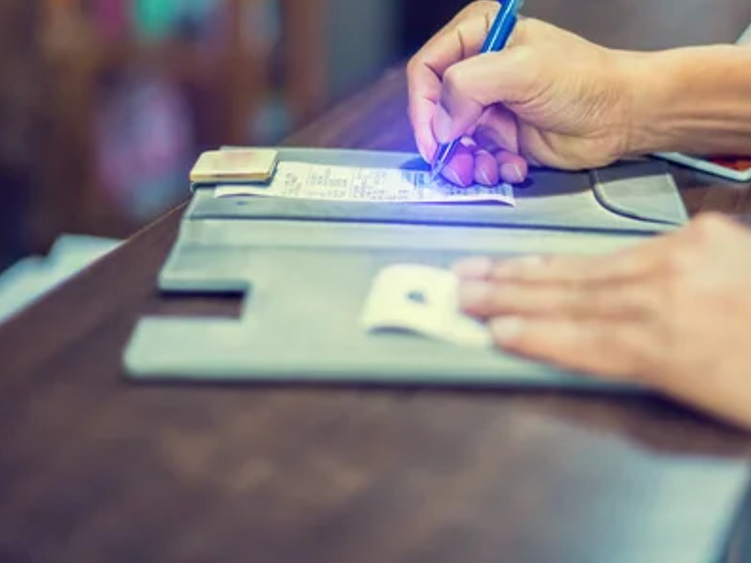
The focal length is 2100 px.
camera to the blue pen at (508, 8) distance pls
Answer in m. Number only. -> 0.954
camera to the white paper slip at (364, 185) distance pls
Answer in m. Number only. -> 0.912
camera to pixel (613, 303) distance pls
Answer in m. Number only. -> 0.794
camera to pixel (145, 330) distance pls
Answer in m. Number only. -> 0.802
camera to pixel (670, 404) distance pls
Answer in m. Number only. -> 0.777
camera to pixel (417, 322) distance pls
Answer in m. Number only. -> 0.795
